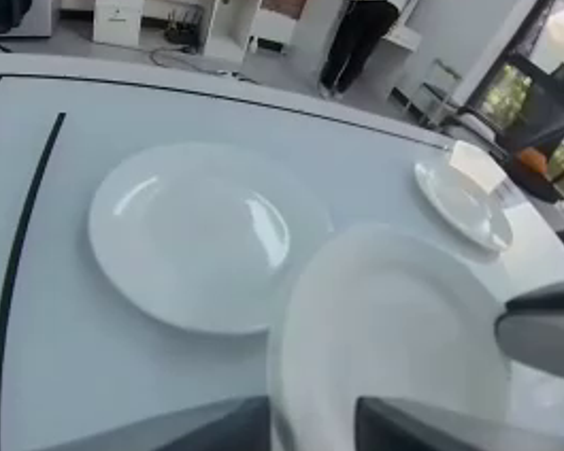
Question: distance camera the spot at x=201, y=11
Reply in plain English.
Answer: Depth: 242.6 cm.

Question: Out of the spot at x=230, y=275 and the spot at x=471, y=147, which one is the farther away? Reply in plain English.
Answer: The spot at x=471, y=147.

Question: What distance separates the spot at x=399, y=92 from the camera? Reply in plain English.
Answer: The depth is 323.3 cm.

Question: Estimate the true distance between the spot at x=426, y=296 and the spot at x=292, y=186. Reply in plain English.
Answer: Approximately 13.5 cm.

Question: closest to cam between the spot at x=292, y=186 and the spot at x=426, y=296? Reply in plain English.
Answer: The spot at x=426, y=296 is the nearer one.

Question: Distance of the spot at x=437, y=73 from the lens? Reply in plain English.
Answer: 279.8 cm.

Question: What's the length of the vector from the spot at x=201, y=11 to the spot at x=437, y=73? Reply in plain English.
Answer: Estimated: 225.8 cm.

